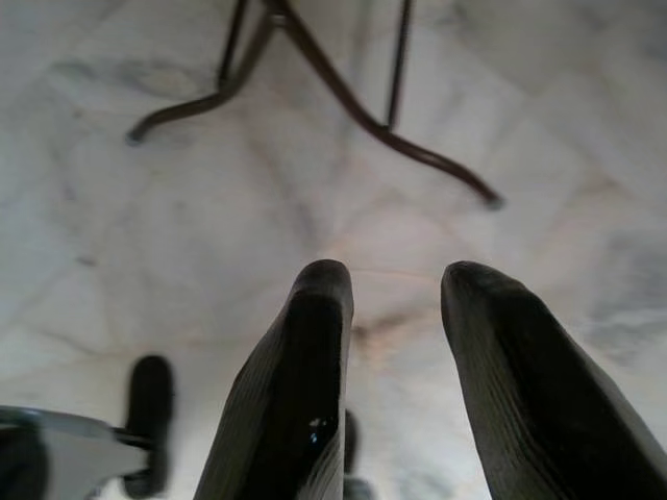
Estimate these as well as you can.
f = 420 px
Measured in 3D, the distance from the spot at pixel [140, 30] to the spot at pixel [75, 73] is 0.16 metres.
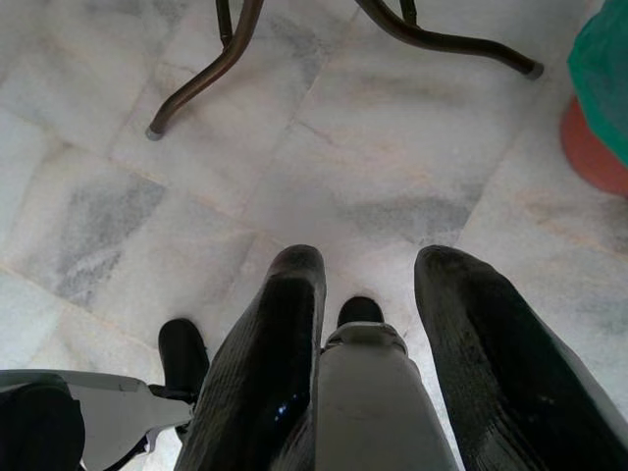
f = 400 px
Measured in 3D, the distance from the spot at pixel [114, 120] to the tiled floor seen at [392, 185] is 0.52 metres.
